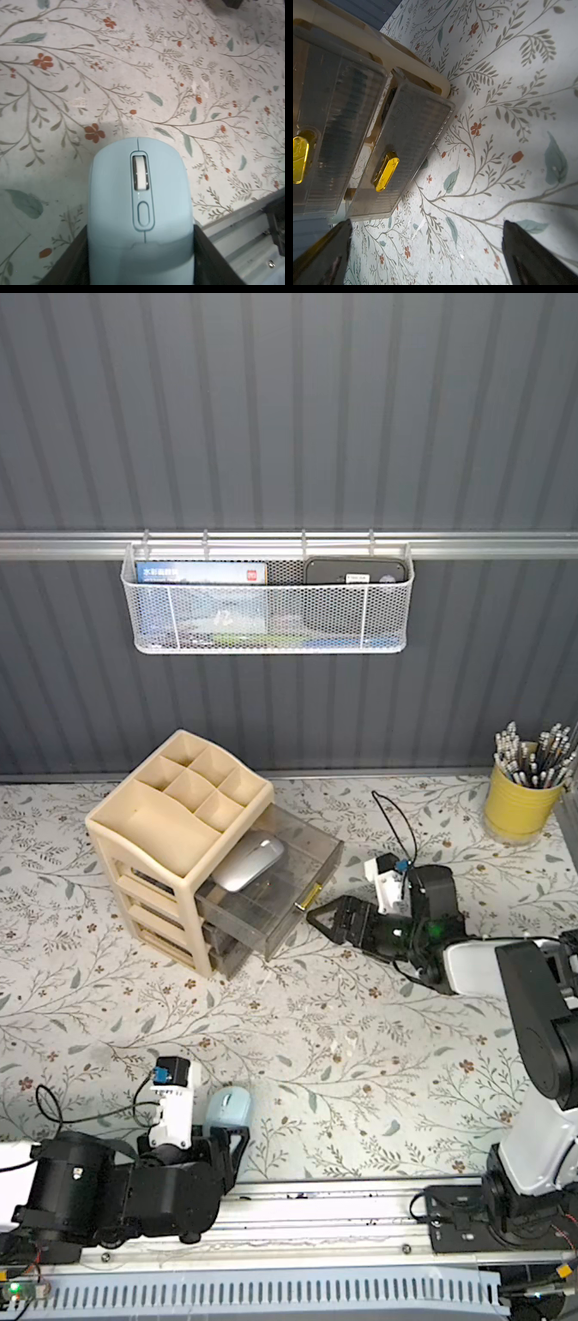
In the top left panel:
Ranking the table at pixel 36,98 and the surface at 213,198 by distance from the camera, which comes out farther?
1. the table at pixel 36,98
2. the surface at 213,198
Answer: 2. the surface at 213,198
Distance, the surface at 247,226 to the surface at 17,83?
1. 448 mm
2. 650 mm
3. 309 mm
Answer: 3. 309 mm
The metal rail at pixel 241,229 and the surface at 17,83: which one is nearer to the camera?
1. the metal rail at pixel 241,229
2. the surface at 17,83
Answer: 2. the surface at 17,83
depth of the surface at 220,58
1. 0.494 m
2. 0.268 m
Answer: 2. 0.268 m
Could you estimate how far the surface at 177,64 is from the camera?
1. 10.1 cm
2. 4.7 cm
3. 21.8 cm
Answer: 3. 21.8 cm
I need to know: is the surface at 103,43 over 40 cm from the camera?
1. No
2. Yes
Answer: 1. No
